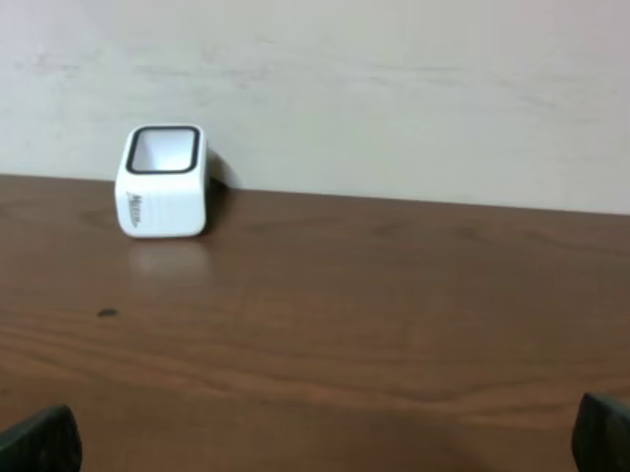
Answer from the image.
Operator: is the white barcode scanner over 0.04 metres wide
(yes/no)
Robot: Yes.
